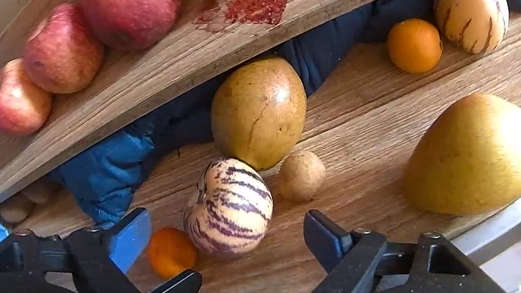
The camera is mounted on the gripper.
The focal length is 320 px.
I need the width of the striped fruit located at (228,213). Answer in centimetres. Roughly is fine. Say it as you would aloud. four centimetres
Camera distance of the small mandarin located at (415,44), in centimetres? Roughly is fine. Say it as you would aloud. fifteen centimetres
